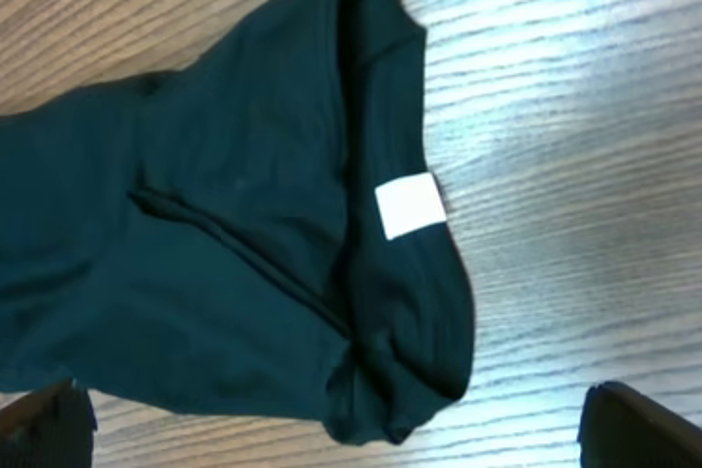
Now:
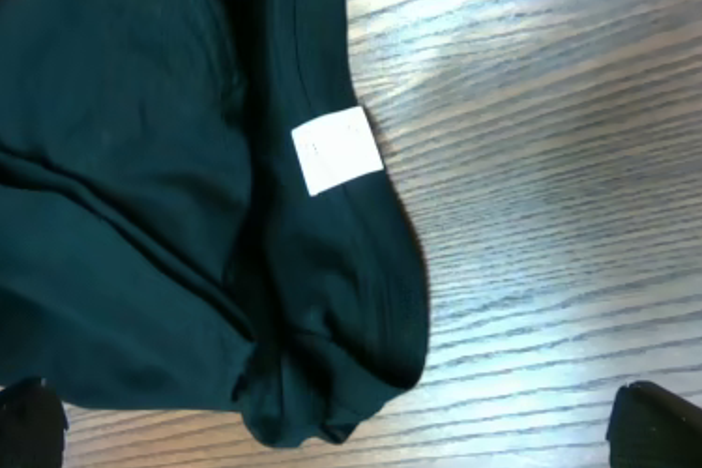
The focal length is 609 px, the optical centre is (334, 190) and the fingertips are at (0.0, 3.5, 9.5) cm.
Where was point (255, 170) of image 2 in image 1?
[349, 215]
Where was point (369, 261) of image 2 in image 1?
[429, 294]
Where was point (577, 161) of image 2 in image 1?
[594, 222]
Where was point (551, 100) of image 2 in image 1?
[574, 175]
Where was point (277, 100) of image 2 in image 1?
[367, 164]
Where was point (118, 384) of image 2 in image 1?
[212, 392]
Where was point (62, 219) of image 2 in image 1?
[192, 246]
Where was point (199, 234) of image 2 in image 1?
[305, 262]
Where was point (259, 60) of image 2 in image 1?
[357, 135]
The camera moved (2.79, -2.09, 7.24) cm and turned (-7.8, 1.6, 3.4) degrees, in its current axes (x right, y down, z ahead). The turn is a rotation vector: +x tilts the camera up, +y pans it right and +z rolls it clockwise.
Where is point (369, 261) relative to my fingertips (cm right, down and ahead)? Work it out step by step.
In image 1: (429, 294)
Lens distortion: small
Corrected for the turn = (429, 294) rotated by (7.8, -1.6, -3.4) degrees = (414, 205)
Shift in y = 205 - 261 = -56 px
Pixels from centre = 205 - 190 = 15 px
Depth = (focal length × move down - pixels from centre × move ahead) / shift = (609 × (-2.09) - 15 × 7.24) / (-56) = (-1272.81 - 108.6) / (-56) = -1381.41 / (-56) = 24.7 cm
Right of the camera = (x - centre x) × depth / focal length = (369 - 334) × 24.7 / 609 = 1.4 cm
Down from the camera = (y - centre y) × depth / focal length = (261 - 190) × 24.7 / 609 = 2.9 cm
From the fingertips = (right, down, depth) - fingertips = (1.4, 2.9, 24.7) - (0.0, 3.5, 9.5) = (1.4, -0.6, 15.2) cm
Between the fingers? no
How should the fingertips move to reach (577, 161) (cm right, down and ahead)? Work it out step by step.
In image 1: (594, 222)
Lens distortion: small
Corrected for the turn = (594, 222) rotated by (7.8, -1.6, -3.4) degrees = (574, 124)
Shift in y = 124 - 161 = -37 px
Pixels from centre = 124 - 190 = -66 px
Depth = (focal length × move down - pixels from centre × move ahead) / shift = (609 × (-2.09) - (-66) × 7.24) / (-37) = (-1272.81 - (-477.84)) / (-37) = -794.97 / (-37) = 21.5 cm
Right of the camera = (x - centre x) × depth / focal length = (577 - 334) × 21.5 / 609 = 8.6 cm
Down from the camera = (y - centre y) × depth / focal length = (161 - 190) × 21.5 / 609 = -1.0 cm
From the fingertips = (right, down, depth) - fingertips = (8.6, -1.0, 21.5) - (0.0, 3.5, 9.5) = (8.6, -4.5, 12.0) cm
Between the fingers? no
